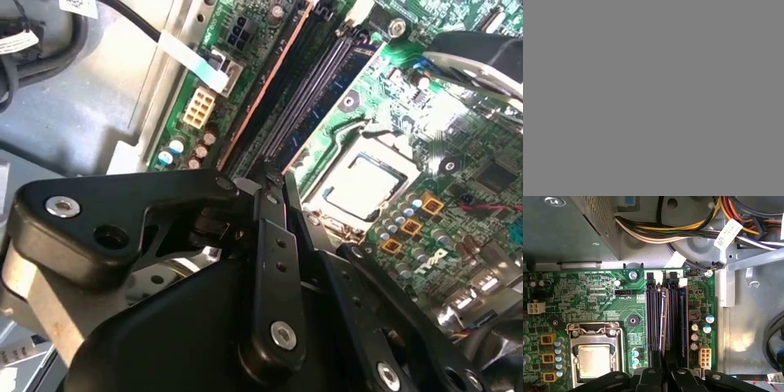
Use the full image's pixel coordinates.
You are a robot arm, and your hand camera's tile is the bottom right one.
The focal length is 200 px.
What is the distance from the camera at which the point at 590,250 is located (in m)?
0.147

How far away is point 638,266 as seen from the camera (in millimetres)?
204

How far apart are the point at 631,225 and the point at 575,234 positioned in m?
0.087

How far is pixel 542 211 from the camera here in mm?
73

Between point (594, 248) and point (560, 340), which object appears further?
point (560, 340)

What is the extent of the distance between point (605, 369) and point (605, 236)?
0.127 m

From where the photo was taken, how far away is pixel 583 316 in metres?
0.193

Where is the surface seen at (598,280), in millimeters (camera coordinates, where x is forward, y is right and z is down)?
(193, -53, -13)

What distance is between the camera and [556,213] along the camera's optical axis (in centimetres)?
7.6

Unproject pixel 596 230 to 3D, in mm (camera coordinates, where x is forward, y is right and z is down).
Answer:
(102, -29, -32)

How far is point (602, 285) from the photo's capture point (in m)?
0.194

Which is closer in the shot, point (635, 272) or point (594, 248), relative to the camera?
point (594, 248)

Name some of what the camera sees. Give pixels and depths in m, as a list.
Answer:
- processor socket (593, 360): 0.190 m
- grey metal power supply box (538, 218): 0.080 m
- green motherboard (599, 296): 0.194 m

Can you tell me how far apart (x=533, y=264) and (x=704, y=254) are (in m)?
0.171

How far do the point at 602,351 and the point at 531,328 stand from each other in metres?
0.073

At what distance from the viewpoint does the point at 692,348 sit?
7.37 inches

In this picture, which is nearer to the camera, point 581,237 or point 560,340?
point 581,237

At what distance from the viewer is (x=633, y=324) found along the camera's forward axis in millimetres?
195
